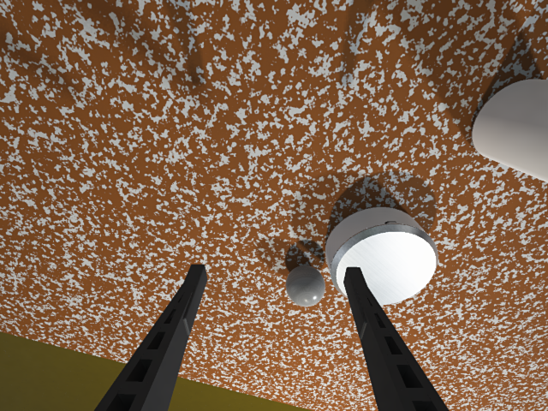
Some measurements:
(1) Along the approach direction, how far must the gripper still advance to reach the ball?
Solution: around 52 mm
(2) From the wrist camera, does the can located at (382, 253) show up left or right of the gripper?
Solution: right
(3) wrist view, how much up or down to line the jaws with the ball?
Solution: 68 mm down
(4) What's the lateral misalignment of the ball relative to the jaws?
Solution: 25 mm to the right
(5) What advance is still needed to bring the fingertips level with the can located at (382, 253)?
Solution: around 50 mm
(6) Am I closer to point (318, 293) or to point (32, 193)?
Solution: point (318, 293)
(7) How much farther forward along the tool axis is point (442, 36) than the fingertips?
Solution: around 90 mm
